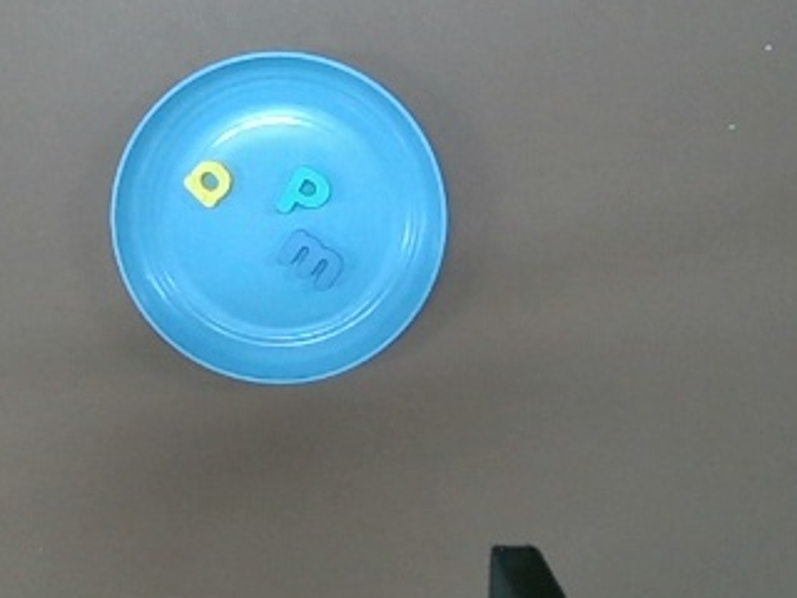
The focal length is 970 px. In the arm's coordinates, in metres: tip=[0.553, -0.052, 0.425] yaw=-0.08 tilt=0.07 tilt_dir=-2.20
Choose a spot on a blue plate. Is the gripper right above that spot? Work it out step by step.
Blue plate: at (280, 218)
Where the gripper would land: (278, 201)
Offset right in the image: about 0.001 m
Offset up in the image: about -0.010 m
Image right, in the arm's axes = (cos(yaw), sin(yaw)) = (cos(-0.08), sin(-0.08)) = (0.997, -0.080)
Image up, in the arm's axes = (-sin(yaw), cos(yaw)) = (0.080, 0.997)
Move = offset right * image right + offset up * image up = 0.001 * (0.997, -0.080) + (-0.010) * (0.080, 0.997) = (0.000, -0.010) m
Target = tip + move = (0.553, -0.052) + (0.000, -0.010) = (0.553, -0.062) m
Distance to move = sqrt(0.000^2 + (-0.010)^2) = 0.010 m
Lined up (within 0.02 m)? 0.010 < 0.02, so yes
